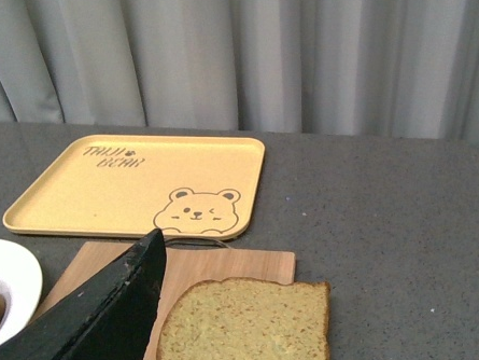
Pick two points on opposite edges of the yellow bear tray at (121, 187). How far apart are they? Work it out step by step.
Physical size ≈ 30.9 cm
Opposite edges: (32, 184), (256, 188)
Size in the image = √((256 - 32)² + (188 - 184)²) = 224 px
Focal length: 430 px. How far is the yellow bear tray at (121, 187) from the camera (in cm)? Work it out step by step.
Depth = focal length × physical size / size in the image = 430 × 30.9 / 224 = 59.3 cm
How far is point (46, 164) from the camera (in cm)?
64.9
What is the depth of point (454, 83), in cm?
67.8
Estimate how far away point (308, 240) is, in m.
0.50
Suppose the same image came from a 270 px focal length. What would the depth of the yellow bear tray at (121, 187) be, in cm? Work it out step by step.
Depth = focal length × physical size / size in the image = 270 × 30.9 / 224 = 37.2 cm
